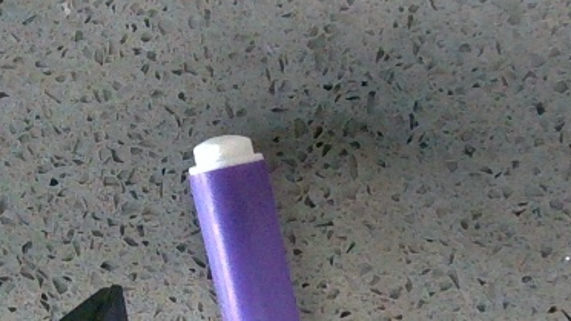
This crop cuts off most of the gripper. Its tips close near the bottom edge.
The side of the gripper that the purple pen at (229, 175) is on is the left.
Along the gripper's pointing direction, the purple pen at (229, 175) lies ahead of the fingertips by 1 inch.
